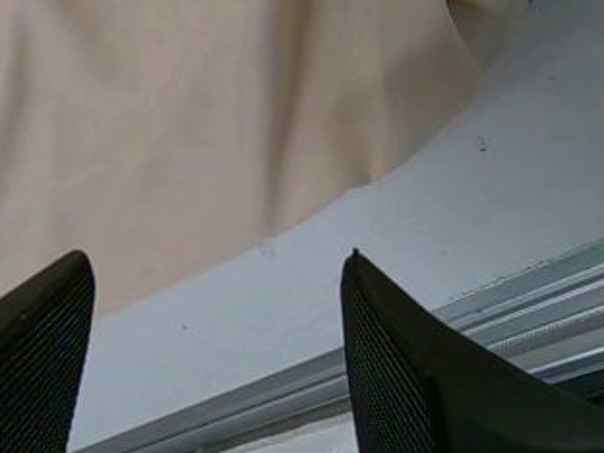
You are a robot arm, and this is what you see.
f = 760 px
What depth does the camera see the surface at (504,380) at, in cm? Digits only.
8.7
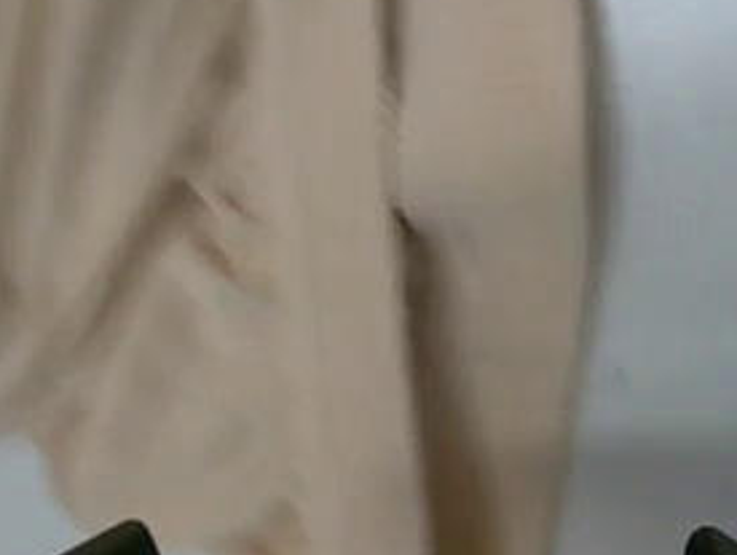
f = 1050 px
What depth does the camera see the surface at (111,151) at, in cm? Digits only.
25.3
